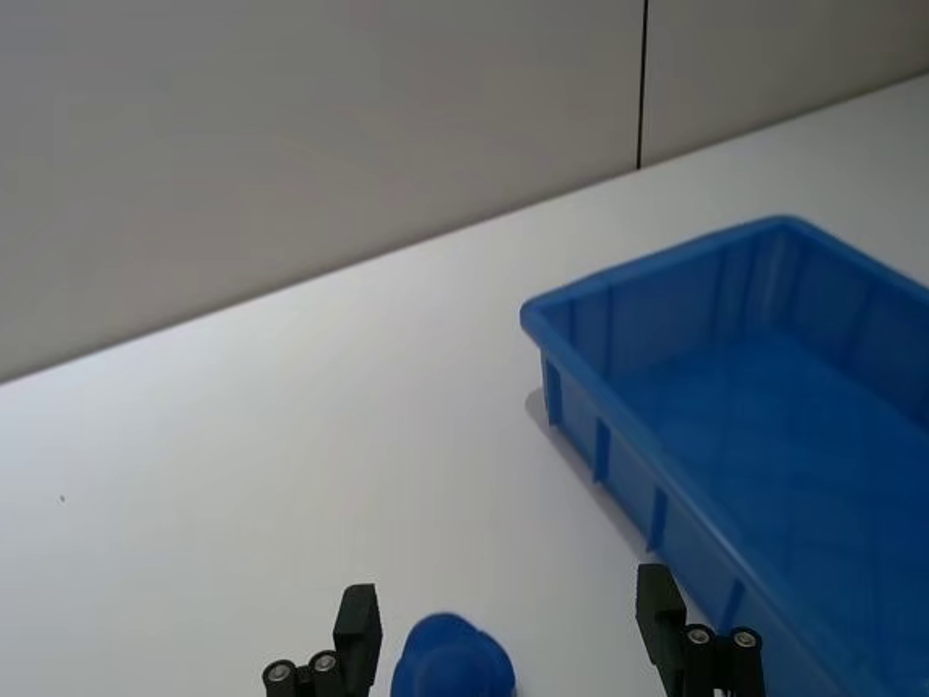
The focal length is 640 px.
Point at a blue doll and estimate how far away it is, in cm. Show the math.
Position in the image: (449, 684)
Edge pixels: (390, 689), (510, 659)
Apparent size = √((510 - 390)² + (689 - 659)²) = 124 px
Actual size ≈ 4.5 cm
Distance from the camera = focal length · actual size / apparent size = 640 · 4.5 / 124 = 23.2 cm
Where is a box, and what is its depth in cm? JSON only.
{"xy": [679, 265], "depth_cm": 34.7}
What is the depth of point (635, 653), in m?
0.262
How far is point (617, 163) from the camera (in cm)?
58.6
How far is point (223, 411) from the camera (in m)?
0.395
